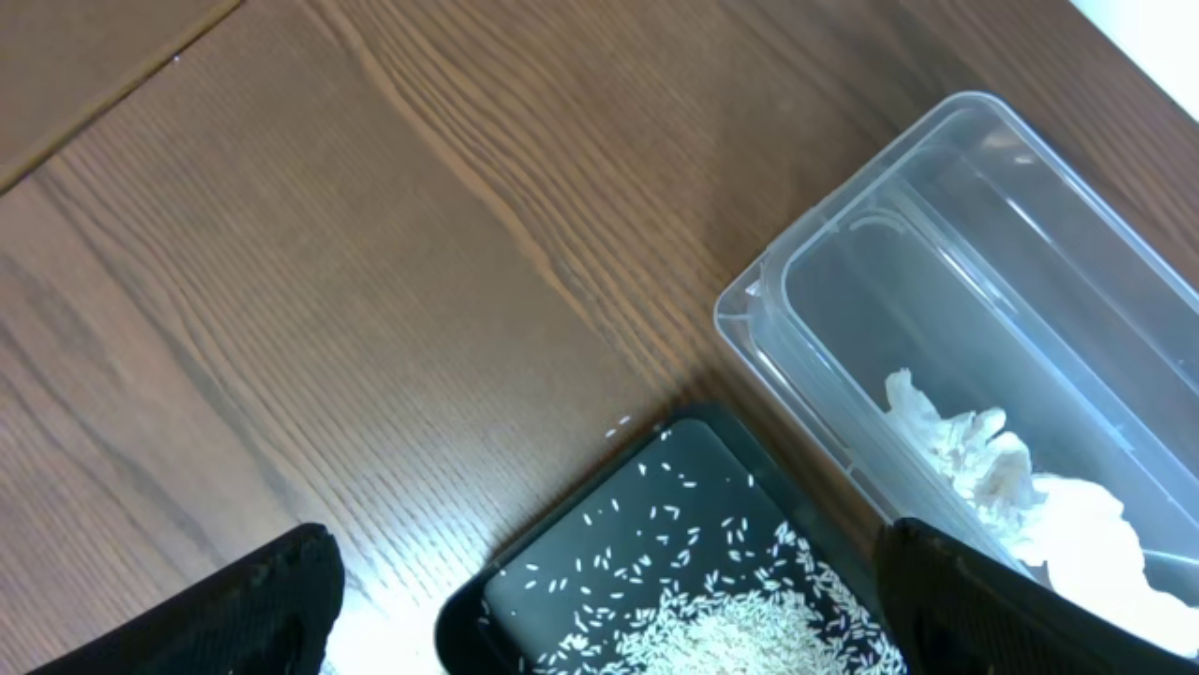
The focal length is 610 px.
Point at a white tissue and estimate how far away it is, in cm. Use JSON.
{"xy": [1051, 514], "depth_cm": 29.7}
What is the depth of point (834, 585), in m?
0.332
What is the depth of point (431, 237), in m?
0.362
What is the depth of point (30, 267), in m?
0.362
